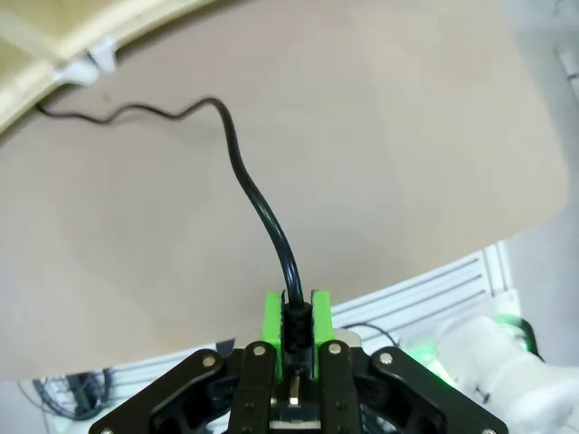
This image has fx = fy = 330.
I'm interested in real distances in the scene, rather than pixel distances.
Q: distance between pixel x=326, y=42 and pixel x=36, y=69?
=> roughly 0.402 m
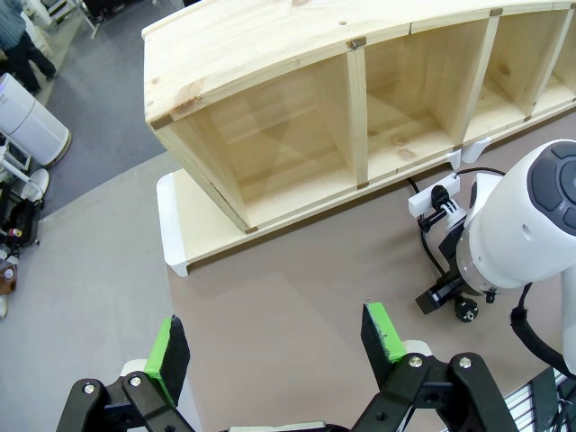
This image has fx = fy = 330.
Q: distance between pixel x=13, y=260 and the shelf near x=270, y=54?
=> roughly 2.743 m
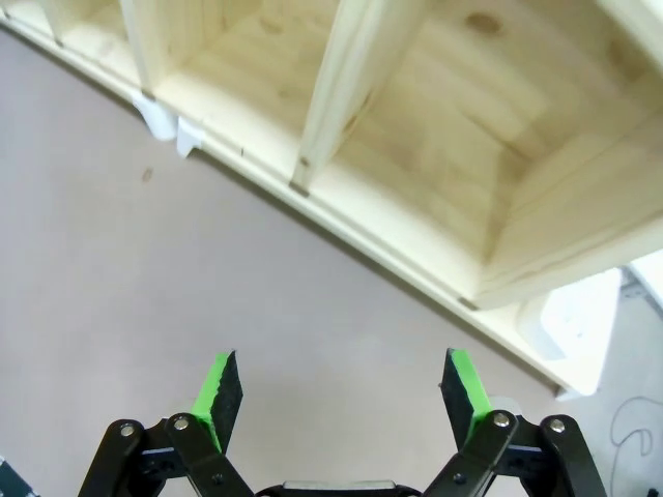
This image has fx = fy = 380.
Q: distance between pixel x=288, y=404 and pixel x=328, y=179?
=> roughly 0.211 m
